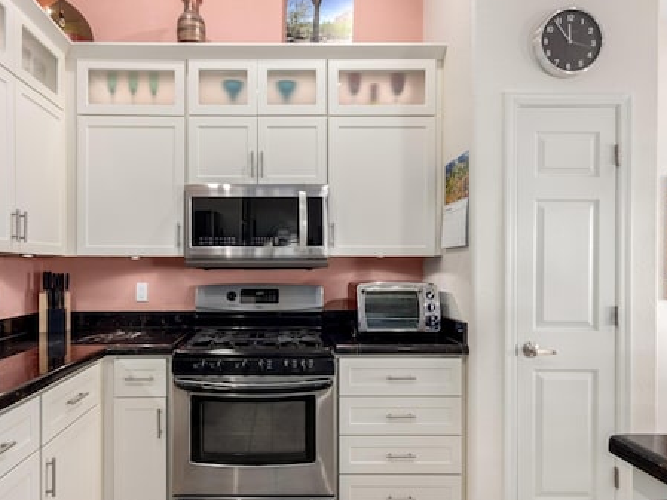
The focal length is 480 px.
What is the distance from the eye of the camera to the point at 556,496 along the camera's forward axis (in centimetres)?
237

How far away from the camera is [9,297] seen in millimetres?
2383

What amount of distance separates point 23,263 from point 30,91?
983mm

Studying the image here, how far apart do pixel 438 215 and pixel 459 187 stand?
290mm

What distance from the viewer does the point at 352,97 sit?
2.81 metres

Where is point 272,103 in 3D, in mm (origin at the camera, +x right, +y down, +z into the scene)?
(-356, -837, 2736)

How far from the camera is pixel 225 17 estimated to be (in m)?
3.04

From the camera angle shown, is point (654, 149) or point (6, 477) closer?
point (6, 477)

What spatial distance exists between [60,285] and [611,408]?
296 centimetres

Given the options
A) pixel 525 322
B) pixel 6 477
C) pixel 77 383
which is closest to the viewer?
pixel 6 477

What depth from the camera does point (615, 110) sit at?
2.48 metres

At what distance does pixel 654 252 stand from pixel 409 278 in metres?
1.25

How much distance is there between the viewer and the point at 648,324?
8.02 ft

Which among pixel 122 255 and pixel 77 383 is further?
pixel 122 255

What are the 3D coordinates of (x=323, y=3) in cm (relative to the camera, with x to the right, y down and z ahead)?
(-8, -152, 303)

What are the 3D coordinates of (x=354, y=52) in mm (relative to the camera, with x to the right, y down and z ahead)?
(105, -1110, 2768)

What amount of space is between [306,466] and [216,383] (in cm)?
60

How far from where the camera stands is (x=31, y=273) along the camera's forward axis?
2623 mm

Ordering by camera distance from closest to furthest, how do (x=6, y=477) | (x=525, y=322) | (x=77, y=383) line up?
(x=6, y=477), (x=77, y=383), (x=525, y=322)

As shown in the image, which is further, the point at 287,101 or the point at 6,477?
the point at 287,101

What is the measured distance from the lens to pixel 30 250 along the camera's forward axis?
6.94ft

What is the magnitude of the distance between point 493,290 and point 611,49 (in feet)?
4.19

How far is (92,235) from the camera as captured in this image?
2.57 metres
